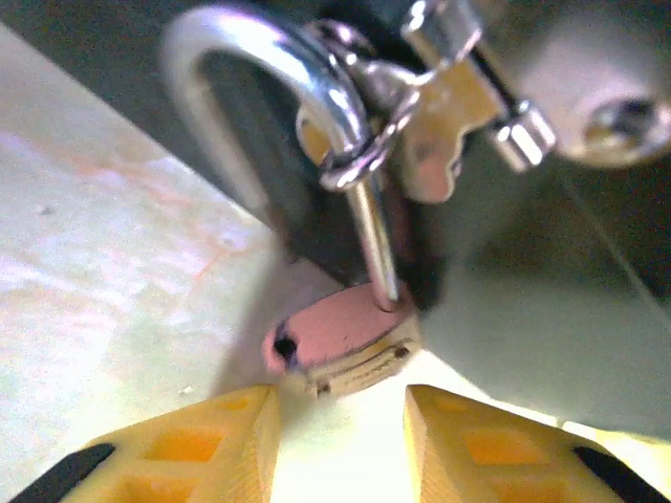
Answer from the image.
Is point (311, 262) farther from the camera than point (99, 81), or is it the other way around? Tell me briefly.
Point (311, 262).
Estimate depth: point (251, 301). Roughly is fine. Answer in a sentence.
The depth is 95 mm.
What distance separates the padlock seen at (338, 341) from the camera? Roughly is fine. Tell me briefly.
Maybe 83 mm.
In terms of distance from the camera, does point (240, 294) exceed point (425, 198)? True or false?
True.
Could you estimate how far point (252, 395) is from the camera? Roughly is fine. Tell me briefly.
83 mm, roughly.
